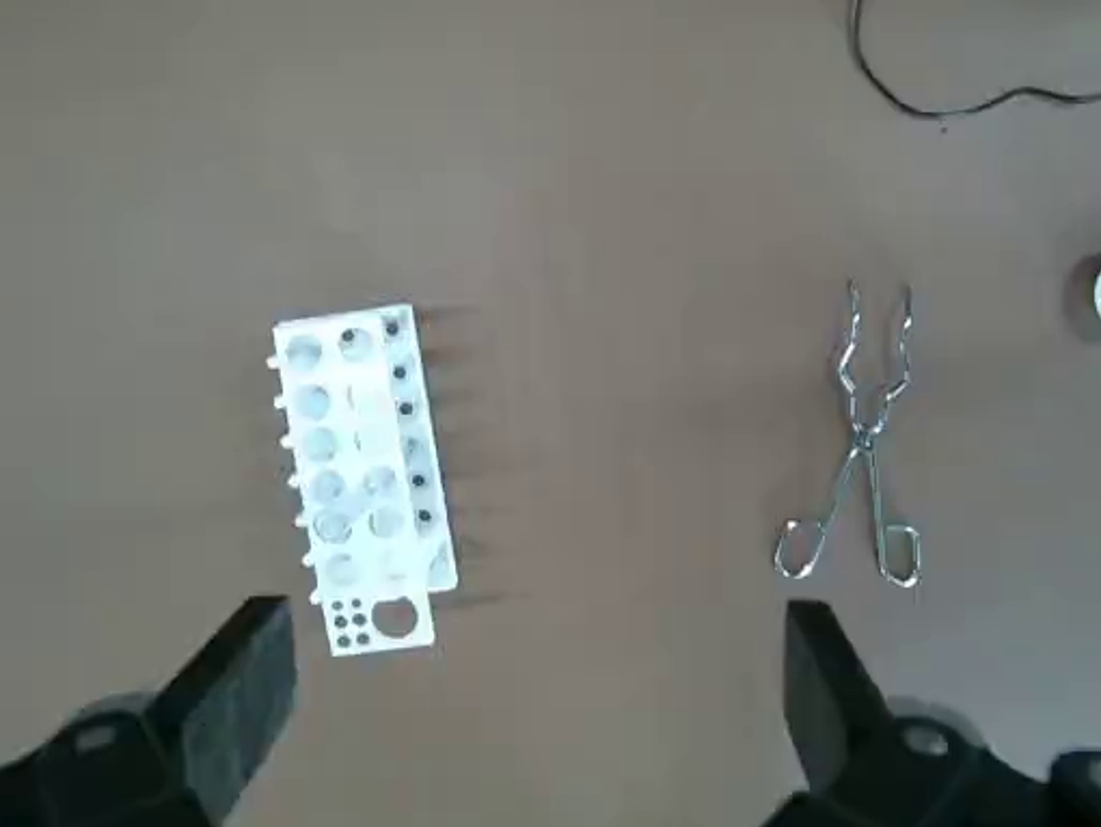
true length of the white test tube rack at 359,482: 22.2cm
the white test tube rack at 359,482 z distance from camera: 54.3cm
